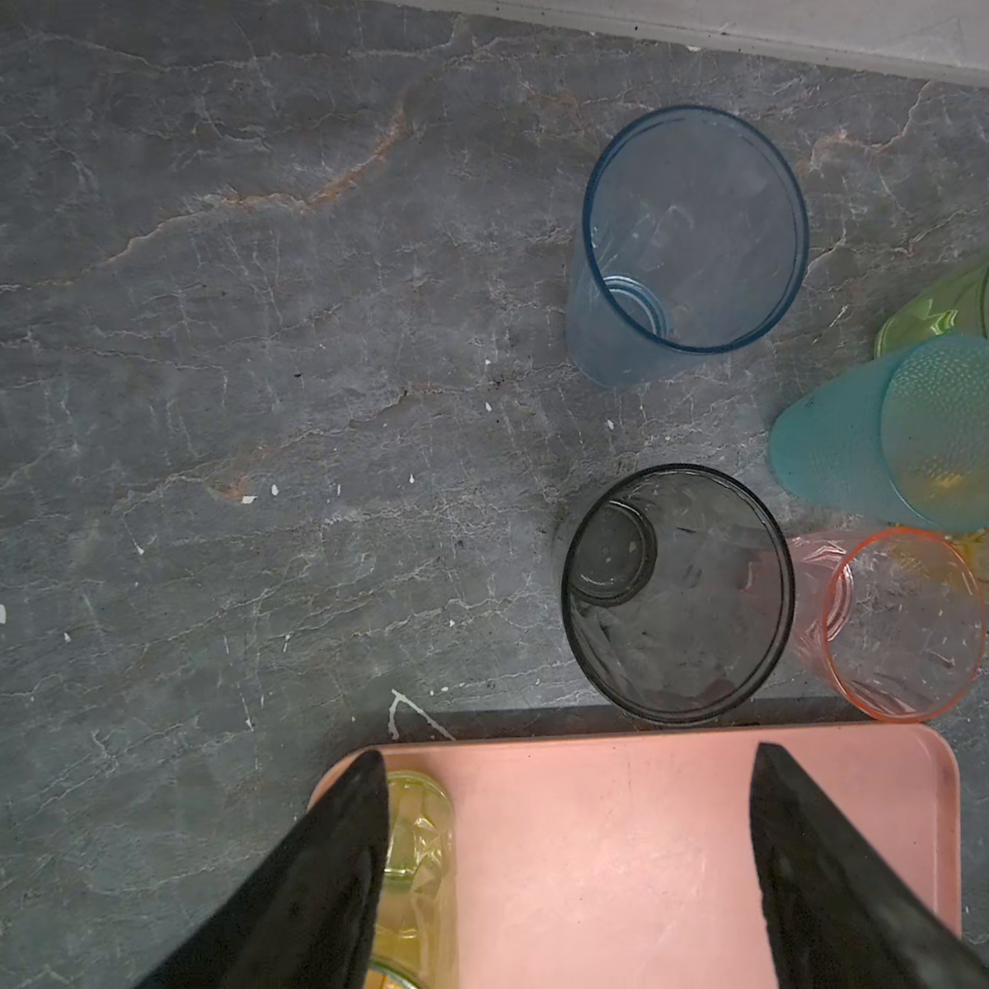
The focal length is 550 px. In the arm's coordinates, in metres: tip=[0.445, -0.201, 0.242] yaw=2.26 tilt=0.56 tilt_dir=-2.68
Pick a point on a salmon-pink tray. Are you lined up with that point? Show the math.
Salmon-pink tray: at (608, 888)
Where the gripper would land: (512, 598)
Gap right in the picture ≈ 0.056 m
Gap up in the picture ≈ -0.156 m
Picture right, in the arm's axes = (cos(yaw), sin(yaw)) = (cos(2.26), sin(2.26)) = (-0.636, 0.772)
Picture up, in the arm's axes = (-sin(yaw), cos(yaw)) = (-0.772, -0.636)
Move = gap right · picture right + gap up · picture up = 0.056 · (-0.636, 0.772) + (-0.156) · (-0.772, -0.636) = (0.085, 0.142) m
New position = tip + move = (0.445, -0.201) + (0.085, 0.142) = (0.530, -0.059) m
Distance to move = √(0.085² + 0.142²) = 0.165 m
Lined up (within 0.02 m)? 0.165 ≥ 0.02, so no
